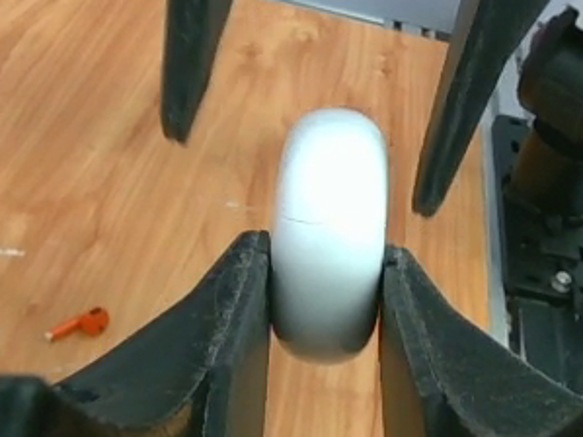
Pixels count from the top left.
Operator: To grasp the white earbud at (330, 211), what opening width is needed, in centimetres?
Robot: Probably around 1.9 cm.
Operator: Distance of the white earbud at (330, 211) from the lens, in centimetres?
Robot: That's 12.8 cm.
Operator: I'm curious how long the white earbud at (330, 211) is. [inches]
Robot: Maybe 1.8 in.
